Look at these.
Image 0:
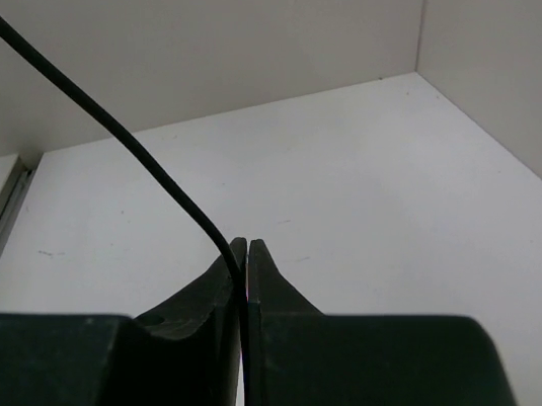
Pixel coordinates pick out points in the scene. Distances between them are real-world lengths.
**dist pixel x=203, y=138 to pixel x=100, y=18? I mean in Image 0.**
23.5 centimetres

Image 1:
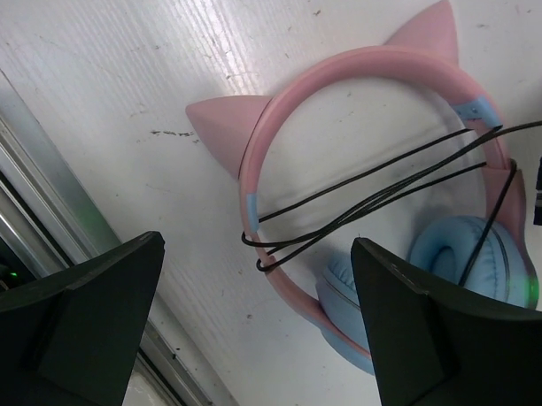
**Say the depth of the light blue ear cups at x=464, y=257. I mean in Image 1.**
20.6 centimetres

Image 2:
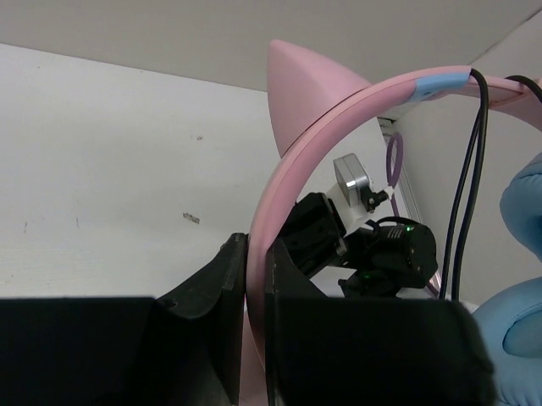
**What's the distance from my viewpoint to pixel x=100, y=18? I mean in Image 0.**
58.1 centimetres

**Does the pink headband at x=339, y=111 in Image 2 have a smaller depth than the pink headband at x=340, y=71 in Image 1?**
yes

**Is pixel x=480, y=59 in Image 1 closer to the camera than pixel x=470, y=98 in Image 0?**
yes

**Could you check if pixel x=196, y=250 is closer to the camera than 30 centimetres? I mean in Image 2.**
no

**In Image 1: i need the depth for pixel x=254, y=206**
20.1 centimetres

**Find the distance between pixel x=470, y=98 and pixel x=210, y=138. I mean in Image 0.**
41.1 centimetres

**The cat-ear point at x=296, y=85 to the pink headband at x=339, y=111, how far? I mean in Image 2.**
2.4 centimetres

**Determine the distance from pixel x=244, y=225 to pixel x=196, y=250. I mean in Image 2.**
10.3 centimetres

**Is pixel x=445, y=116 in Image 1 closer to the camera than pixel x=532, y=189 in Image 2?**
no

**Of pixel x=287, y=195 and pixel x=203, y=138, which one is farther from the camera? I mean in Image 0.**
pixel x=203, y=138

